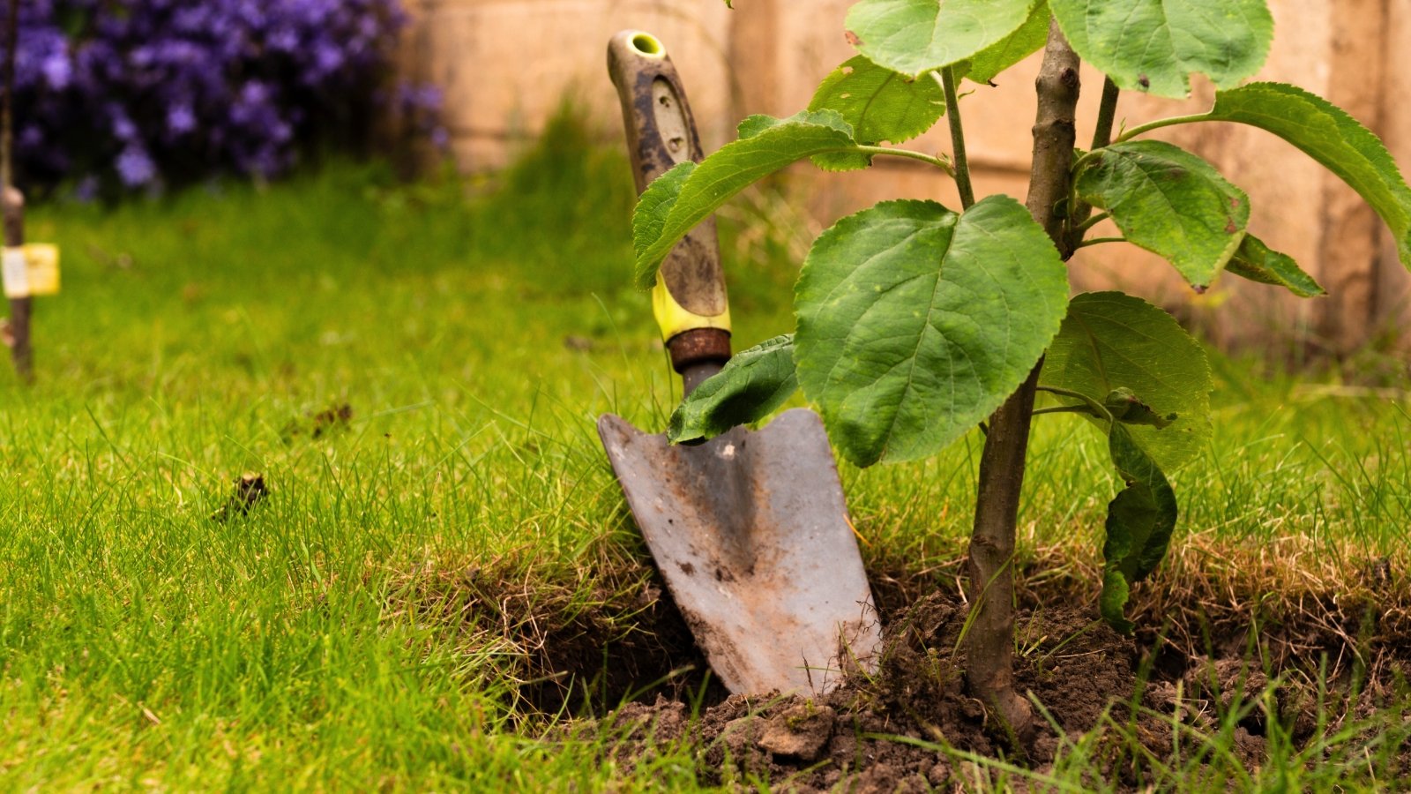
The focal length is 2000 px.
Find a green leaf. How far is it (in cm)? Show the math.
Position in the image: (922, 322)
Edges: (820, 408), (1034, 223)
Apparent span = sqrt((1034 - 820)^2 + (408 - 223)^2) = 283 px
Physical span: about 9.6 cm
Depth = focal length * physical span / apparent span = 2000 * 9.6 / 283 = 67.8 cm
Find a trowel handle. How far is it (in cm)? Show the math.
Position in the image: (653, 157)
Edges: (637, 30), (707, 375)
Apparent span = sqrt((707 - 637)^2 + (375 - 30)^2) = 352 px
Physical span: about 16.5 cm
Depth = focal length * physical span / apparent span = 2000 * 16.5 / 352 = 93.8 cm
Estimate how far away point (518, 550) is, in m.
0.860
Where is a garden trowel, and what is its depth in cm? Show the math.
Position in the image: (734, 483)
Edges: (621, 37), (802, 692)
Apparent span = sqrt((802 - 621)^2 + (692 - 37)^2) = 680 px
Physical span: about 31.0 cm
Depth = focal length * physical span / apparent span = 2000 * 31.0 / 680 = 91.2 cm
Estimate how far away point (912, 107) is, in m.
0.773
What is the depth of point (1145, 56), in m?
0.650
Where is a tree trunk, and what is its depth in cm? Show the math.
Position in the image: (1016, 423)
Edges: (994, 716), (1062, 33)
Apparent span = sqrt((1062 - 994)^2 + (716 - 33)^2) = 686 px
Physical span: about 25.5 cm
Depth = focal length * physical span / apparent span = 2000 * 25.5 / 686 = 74.3 cm
